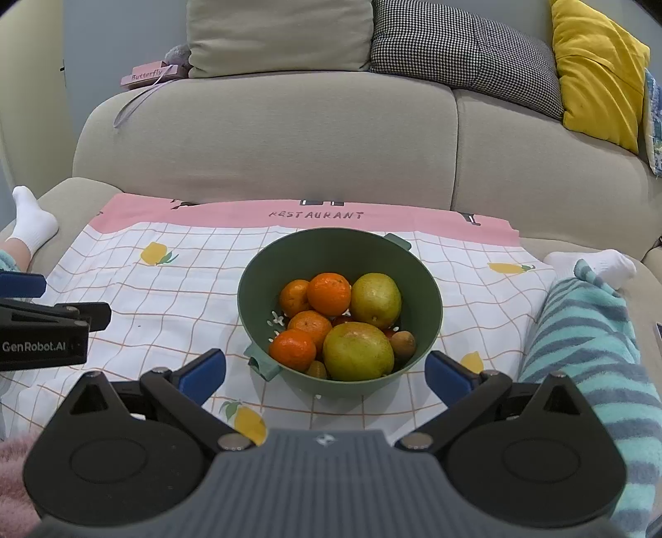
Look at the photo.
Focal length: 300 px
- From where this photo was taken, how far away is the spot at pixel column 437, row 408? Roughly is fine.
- Approx. 27 cm
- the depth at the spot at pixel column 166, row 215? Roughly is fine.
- Approx. 53 cm
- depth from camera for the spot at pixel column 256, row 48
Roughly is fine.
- Approx. 52 cm
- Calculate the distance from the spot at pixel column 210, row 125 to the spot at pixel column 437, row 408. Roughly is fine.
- Approx. 65 cm
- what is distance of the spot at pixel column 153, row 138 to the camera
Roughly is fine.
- Approx. 58 cm
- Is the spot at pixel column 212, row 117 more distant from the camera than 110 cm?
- No
